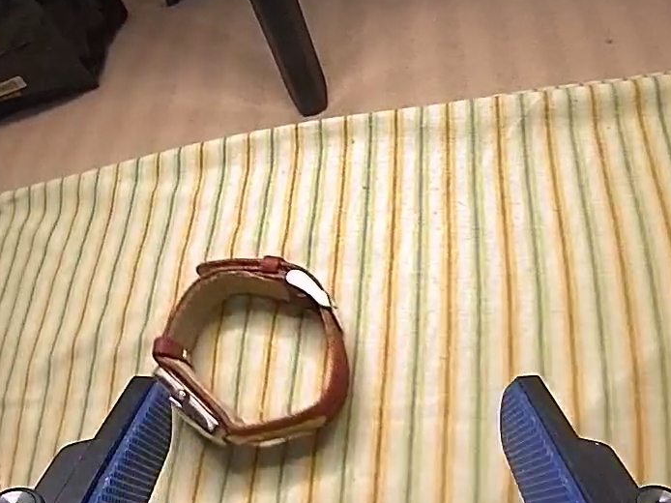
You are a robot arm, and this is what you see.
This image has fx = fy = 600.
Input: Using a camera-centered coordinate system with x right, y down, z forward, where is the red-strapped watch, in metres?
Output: (-0.018, 0.015, 0.178)
